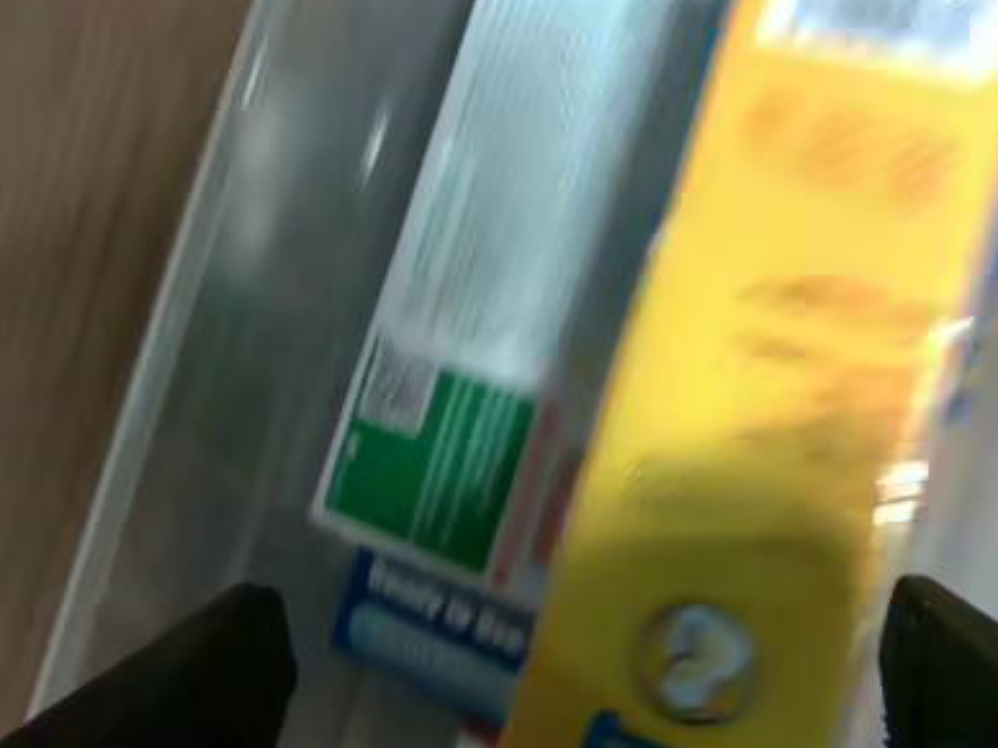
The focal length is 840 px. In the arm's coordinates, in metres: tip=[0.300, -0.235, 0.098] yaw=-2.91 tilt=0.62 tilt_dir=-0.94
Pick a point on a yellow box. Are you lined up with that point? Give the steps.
Yellow box: at (765, 379)
Going straight down, the gripper lands at: (597, 589)
Offset right in the image ≈ 0.023 m
Offset up in the image ≈ 0.028 m
Image right, in the arm's axes = (cos(yaw), sin(yaw)) = (cos(-2.91), sin(-2.91)) = (-0.973, -0.230)
Image up, in the arm's axes = (-sin(yaw), cos(yaw)) = (0.230, -0.973)
Move = offset right × image right + offset up × image up = 0.023 × (-0.973, -0.230) + 0.028 × (0.230, -0.973) = (-0.016, -0.033) m
New position = tip + move = (0.300, -0.235) + (-0.016, -0.033) = (0.284, -0.268) m
Distance to move = √((-0.016)² + (-0.033)²) = 0.037 m
Lined up (within 0.02 m)? 0.037 ≥ 0.02, so no
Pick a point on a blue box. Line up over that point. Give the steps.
Blue box: at (407, 607)
Going straight down, the gripper lands at: (597, 589)
Offset right in the image ≈ -0.055 m
Offset up in the image ≈ -0.018 m
Image right, in the arm's axes = (cos(yaw), sin(yaw)) = (cos(-2.91), sin(-2.91)) = (-0.973, -0.230)
Image up, in the arm's axes = (-sin(yaw), cos(yaw)) = (0.230, -0.973)
Move = offset right × image right + offset up × image up = -0.055 × (-0.973, -0.230) + (-0.018) × (0.230, -0.973) = (0.049, 0.030) m
New position = tip + move = (0.300, -0.235) + (0.049, 0.030) = (0.349, -0.205) m
Distance to move = √(0.049² + 0.030²) = 0.057 m
Lined up before moving (within 0.02 m)? 0.057 ≥ 0.02, so no
